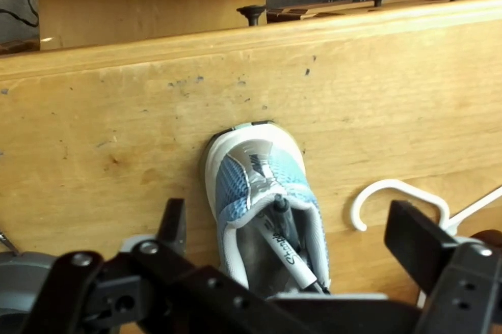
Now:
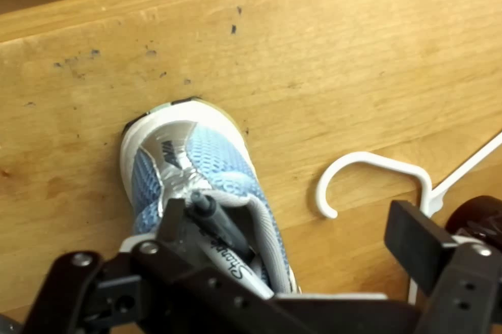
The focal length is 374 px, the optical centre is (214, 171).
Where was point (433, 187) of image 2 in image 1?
[451, 216]
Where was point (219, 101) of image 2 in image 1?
[287, 125]
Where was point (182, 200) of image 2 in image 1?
[271, 200]
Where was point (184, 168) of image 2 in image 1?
[266, 177]
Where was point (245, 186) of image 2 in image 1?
[309, 196]
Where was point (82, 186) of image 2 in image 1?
[169, 178]
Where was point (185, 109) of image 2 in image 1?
[263, 130]
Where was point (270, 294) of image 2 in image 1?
[315, 278]
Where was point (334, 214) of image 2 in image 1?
[363, 228]
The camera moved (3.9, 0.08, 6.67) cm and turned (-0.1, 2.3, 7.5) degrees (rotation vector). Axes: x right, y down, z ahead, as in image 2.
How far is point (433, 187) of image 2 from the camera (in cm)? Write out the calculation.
Match in image 1: (451, 216)
Lens distortion: small
Corrected for the turn = (451, 216) rotated by (0.1, -2.3, -7.5) degrees = (434, 185)
Parallax in y = 185 − 187 = -2 px, too small to triangulate
Estimated depth ≈ 31.9 cm
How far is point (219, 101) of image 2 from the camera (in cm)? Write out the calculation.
Match in image 1: (287, 125)
Lens distortion: small
Corrected for the turn = (287, 125) rotated by (0.1, -2.3, -7.5) degrees = (265, 117)
Parallax in x = 265 − 219 = 46 px
Pixels from centre = 265 − 214 = 51 px
Depth = (focal length × move right − pixels from centre × move ahead) ÷ parallax = (374 × 3.9 − 51 × 6.67) ÷ 46 = (1458.6 − 340.17) ÷ 46 = 1118.43 ÷ 46 = 24.3 cm
